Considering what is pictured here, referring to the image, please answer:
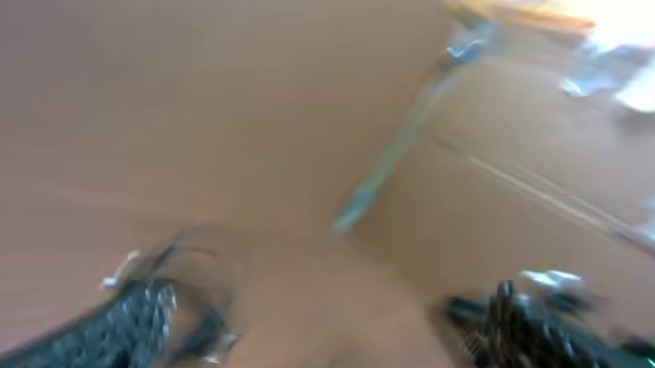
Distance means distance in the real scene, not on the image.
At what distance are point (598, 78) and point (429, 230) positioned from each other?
59.2cm

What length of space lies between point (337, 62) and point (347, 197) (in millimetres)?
455

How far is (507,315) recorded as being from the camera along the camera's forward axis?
8.8cm

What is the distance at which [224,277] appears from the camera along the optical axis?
0.504 m

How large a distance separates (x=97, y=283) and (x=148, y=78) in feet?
1.131

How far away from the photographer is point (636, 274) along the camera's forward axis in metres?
0.741

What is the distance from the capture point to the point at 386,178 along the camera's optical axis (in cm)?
115.8

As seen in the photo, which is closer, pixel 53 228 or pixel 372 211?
pixel 53 228

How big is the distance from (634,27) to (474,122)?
42.6cm

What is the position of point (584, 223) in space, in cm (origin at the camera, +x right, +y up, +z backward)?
(62.3, -9.7, -81.2)

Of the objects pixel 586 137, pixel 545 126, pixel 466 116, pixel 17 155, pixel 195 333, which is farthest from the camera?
pixel 466 116

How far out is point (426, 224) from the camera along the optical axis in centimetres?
104.2

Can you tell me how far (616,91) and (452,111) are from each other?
1.324ft

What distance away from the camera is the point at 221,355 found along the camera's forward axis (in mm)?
375

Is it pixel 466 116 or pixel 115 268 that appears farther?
pixel 466 116

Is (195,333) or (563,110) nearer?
(195,333)

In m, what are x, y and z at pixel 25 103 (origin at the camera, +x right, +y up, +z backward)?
(-0.424, 0.113, -0.477)

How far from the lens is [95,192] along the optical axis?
1.644 feet

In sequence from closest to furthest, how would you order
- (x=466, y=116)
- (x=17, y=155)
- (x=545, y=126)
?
(x=17, y=155) → (x=545, y=126) → (x=466, y=116)

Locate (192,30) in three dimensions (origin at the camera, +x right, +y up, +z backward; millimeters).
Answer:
(-223, 253, -560)

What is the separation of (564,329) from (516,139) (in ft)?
3.311

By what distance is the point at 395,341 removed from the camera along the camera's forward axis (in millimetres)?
632

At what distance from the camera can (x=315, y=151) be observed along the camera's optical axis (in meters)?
0.897
